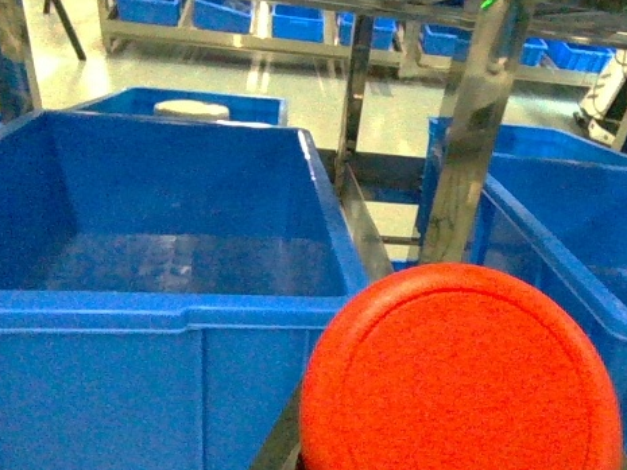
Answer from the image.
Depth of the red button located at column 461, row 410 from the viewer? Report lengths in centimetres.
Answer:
Approximately 6.2 centimetres
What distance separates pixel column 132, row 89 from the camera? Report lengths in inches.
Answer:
Approximately 44.8 inches
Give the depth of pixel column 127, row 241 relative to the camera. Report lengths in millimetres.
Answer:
Approximately 781 millimetres
